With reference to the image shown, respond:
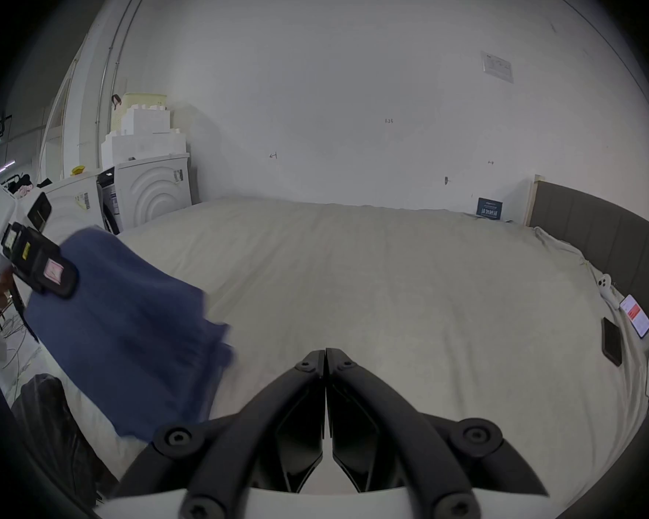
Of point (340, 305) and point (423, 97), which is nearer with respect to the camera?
point (340, 305)

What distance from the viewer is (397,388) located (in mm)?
190

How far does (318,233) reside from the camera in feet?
1.962

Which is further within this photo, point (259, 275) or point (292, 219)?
point (292, 219)

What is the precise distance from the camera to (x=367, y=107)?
891mm

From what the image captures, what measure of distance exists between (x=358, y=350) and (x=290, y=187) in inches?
42.93

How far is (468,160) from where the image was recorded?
0.881m

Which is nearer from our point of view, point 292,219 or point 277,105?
point 292,219

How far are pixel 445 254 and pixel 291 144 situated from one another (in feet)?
3.234

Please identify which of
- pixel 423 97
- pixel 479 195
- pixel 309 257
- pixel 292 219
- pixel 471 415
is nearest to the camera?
pixel 471 415

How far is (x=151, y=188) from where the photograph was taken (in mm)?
858

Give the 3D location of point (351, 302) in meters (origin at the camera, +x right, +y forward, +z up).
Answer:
(0.042, 0.322, -0.067)

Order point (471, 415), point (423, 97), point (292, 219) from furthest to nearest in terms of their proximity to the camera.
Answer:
point (423, 97) > point (292, 219) > point (471, 415)

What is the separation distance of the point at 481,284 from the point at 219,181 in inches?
58.16

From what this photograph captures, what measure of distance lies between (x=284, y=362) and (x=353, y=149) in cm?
107.0

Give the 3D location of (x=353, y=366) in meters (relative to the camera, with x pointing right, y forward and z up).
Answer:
(0.012, 0.082, -0.046)

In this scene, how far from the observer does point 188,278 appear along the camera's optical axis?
0.367 metres

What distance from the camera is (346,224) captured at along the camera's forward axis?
2.223ft

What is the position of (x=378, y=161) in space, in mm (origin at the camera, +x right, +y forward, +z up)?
(281, 1007, 517)

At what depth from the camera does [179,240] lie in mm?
542

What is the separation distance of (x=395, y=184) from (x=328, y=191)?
36.8cm

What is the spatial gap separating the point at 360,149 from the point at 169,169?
1.118 metres

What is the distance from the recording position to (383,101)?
860 millimetres
